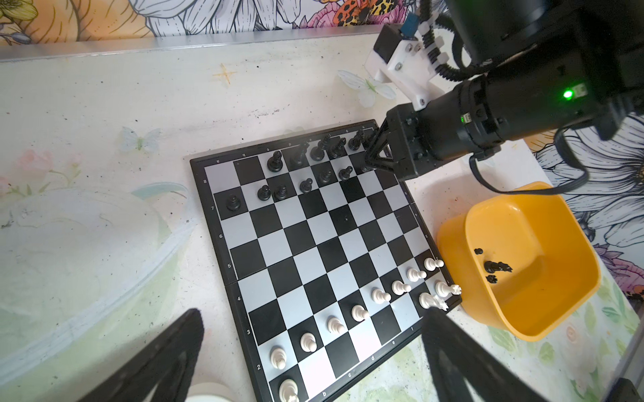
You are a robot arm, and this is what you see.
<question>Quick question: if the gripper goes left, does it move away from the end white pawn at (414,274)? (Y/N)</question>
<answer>Y</answer>
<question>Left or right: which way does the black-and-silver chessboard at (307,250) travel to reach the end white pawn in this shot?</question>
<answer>right</answer>
